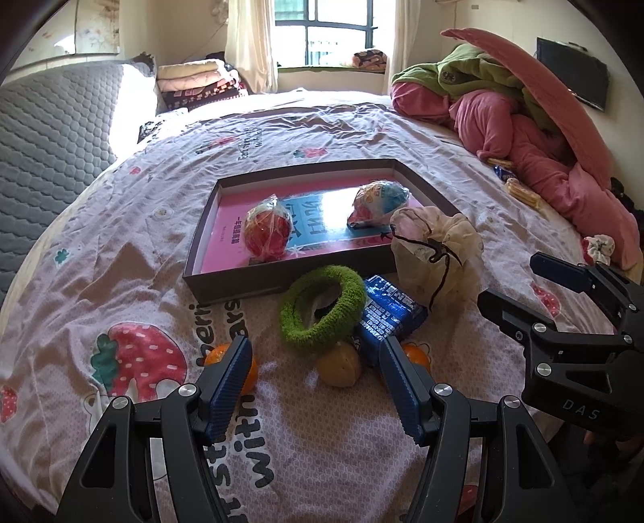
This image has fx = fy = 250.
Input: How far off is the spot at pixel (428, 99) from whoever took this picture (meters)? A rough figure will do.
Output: Approximately 0.72 m.
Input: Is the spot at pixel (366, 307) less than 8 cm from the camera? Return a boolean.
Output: false
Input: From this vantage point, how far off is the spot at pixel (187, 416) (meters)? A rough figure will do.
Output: About 0.06 m.
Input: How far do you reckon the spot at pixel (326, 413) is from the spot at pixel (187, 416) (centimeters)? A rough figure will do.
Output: That's roughly 12 cm.
